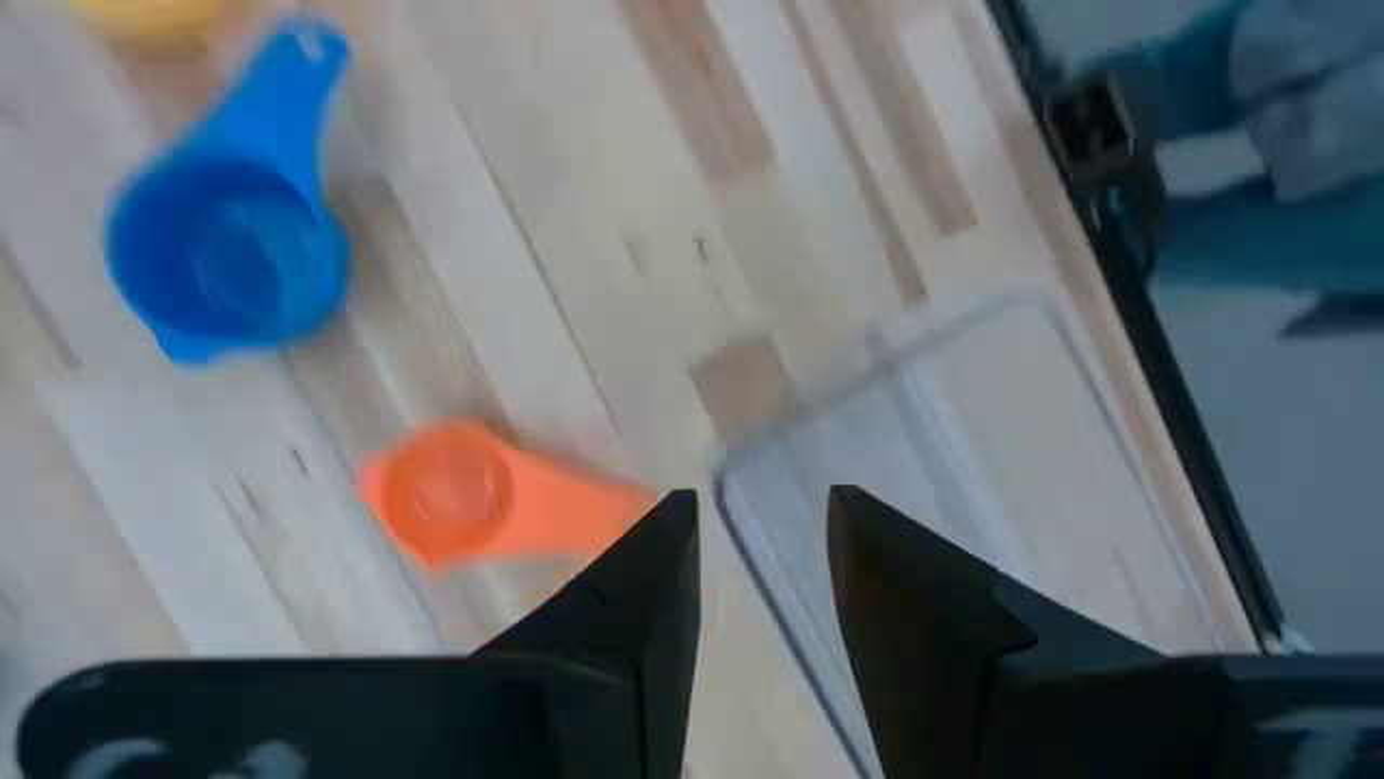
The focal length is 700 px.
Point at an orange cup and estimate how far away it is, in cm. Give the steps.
Pixel: (472, 498)
Endpoints: (365, 502), (596, 480)
Size in the image = √((596 − 365)² + (502 − 480)²) = 232 px
Physical size ≈ 9.8 cm
Distance from the camera = focal length × physical size / size in the image = 700 × 9.8 / 232 = 29.6 cm
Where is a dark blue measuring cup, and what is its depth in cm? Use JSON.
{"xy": [228, 252], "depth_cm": 31.0}
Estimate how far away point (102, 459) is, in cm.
30.9
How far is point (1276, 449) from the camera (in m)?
0.41
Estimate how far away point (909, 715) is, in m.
0.07
